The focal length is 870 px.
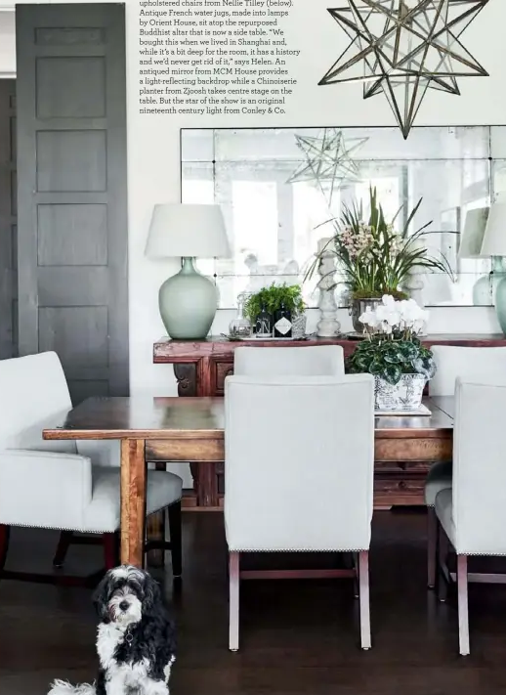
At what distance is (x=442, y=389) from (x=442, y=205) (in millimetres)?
1464

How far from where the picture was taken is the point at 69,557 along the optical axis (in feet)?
12.1

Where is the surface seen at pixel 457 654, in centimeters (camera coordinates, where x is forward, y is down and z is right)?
(270, 95, 63)

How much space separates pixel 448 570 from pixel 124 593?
1520 millimetres

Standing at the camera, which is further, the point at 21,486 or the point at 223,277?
the point at 223,277

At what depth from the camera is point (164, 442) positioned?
2.84 m

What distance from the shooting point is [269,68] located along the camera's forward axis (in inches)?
186

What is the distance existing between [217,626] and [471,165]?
2.97 metres

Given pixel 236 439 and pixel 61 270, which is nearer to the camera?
pixel 236 439

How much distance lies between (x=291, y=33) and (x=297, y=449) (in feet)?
9.52

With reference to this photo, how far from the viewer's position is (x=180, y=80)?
4748mm

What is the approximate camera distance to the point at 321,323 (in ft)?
15.3

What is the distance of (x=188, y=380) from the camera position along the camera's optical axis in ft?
14.4

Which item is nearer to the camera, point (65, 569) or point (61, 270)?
point (65, 569)

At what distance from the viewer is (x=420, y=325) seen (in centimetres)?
312

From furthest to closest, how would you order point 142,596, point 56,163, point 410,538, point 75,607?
point 56,163 > point 410,538 > point 75,607 > point 142,596

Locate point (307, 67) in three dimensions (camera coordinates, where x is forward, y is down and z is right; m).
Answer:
(4.74, -1.53, 0.30)

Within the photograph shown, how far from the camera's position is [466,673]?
2555mm

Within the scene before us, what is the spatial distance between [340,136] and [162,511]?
94.1 inches

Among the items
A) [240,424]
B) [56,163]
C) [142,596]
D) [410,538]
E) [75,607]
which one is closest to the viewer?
[142,596]

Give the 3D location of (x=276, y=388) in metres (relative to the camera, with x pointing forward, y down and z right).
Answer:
(2.60, 0.12, 0.07)

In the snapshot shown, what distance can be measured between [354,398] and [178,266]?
7.86 ft

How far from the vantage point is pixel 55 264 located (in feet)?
15.6
